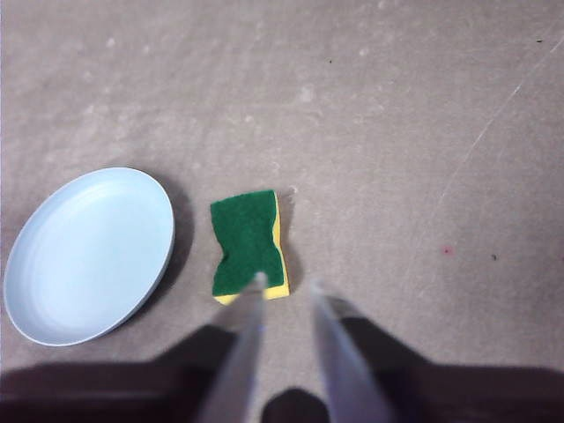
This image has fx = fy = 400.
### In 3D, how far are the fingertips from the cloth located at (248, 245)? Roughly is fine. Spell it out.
nine inches

